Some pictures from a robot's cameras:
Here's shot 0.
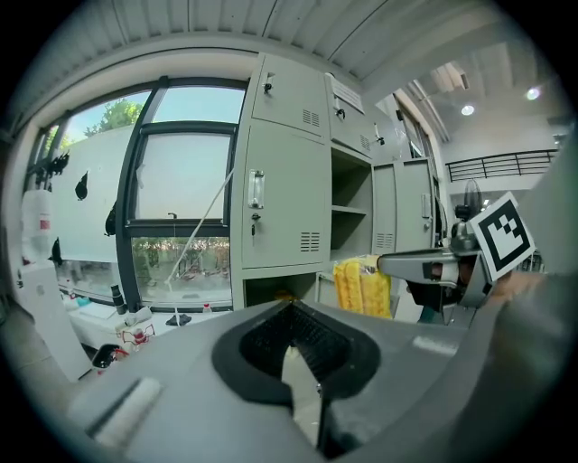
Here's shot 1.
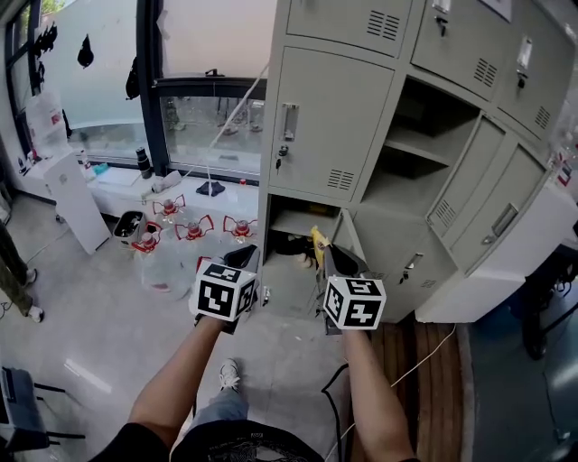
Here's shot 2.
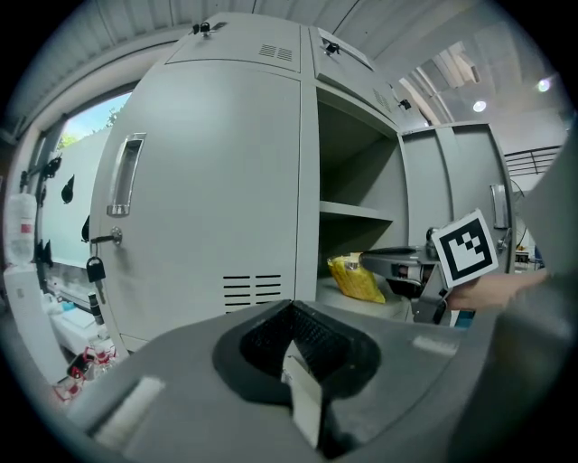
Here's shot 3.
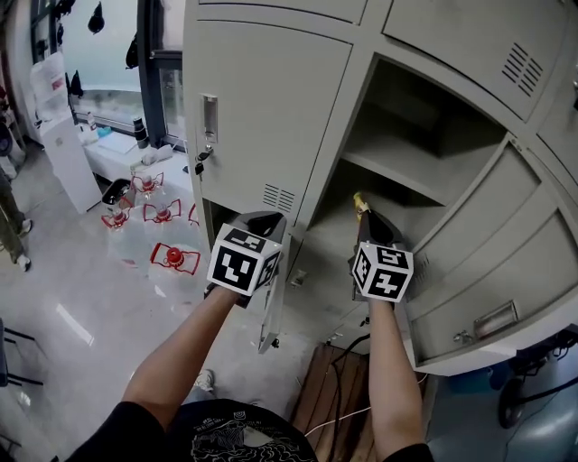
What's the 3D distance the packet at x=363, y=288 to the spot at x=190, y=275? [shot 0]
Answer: roughly 118.8cm
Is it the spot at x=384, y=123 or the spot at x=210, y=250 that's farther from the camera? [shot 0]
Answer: the spot at x=210, y=250
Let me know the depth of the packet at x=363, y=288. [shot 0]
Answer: roughly 18.6cm
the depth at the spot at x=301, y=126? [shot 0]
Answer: roughly 39.2cm
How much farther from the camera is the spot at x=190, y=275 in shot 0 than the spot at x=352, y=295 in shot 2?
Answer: 66.6cm
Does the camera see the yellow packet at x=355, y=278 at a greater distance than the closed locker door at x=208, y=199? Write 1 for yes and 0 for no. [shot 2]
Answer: 1
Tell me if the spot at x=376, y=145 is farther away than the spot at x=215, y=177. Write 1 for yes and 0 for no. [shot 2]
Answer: 1
